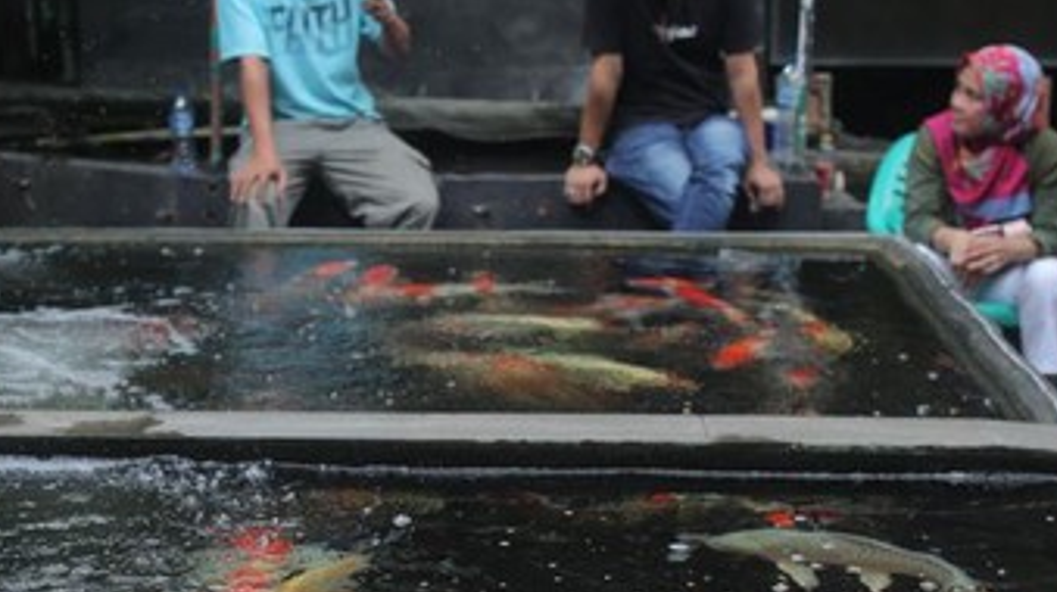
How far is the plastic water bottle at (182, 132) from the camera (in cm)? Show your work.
Edge pixels: (180, 92), (184, 172)
Physical size ≈ 38.0 cm
Size in pixels = √((184 − 180)² + (172 − 92)²) = 80 px
Focal length ≈ 1920 px
Depth = focal length × physical size ÷ size in pixels = 1920 × 38.0 ÷ 80 = 912.0 cm
